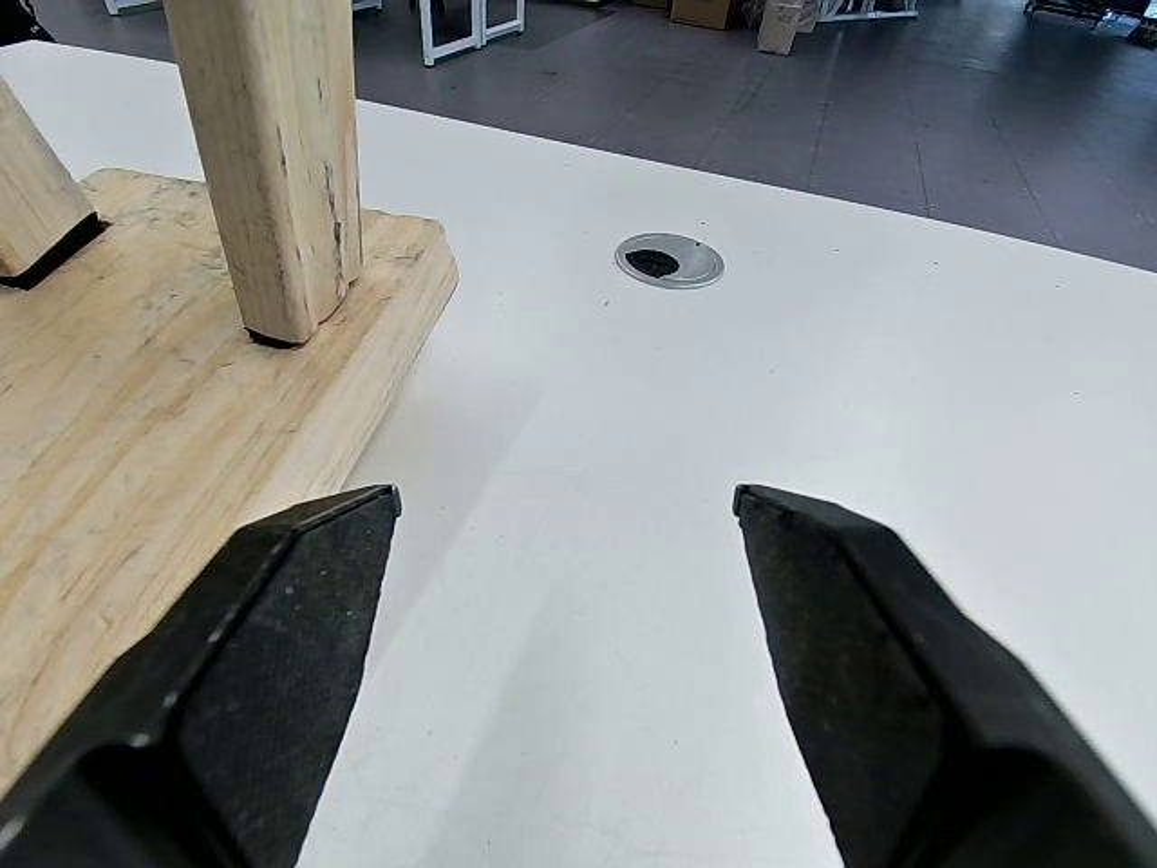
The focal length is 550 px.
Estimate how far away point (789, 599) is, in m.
0.081
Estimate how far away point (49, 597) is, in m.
0.114
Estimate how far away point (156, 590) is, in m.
0.117
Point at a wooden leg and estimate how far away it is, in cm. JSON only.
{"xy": [266, 64], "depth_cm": 10.7}
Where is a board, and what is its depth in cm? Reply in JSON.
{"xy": [154, 429], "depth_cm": 14.1}
